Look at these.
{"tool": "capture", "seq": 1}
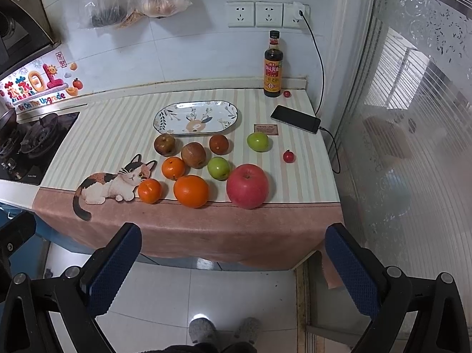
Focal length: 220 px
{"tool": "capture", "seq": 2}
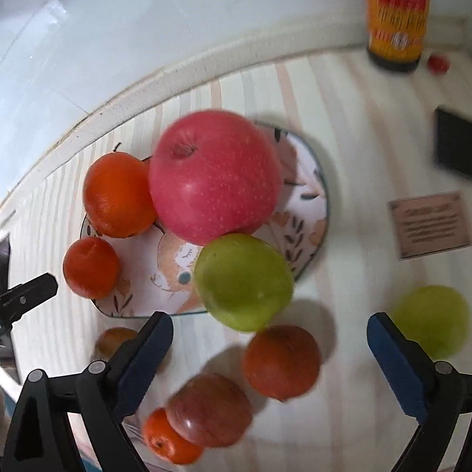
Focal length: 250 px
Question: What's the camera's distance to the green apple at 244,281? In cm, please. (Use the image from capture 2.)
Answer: 13 cm

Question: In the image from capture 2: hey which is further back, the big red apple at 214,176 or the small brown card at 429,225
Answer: the small brown card

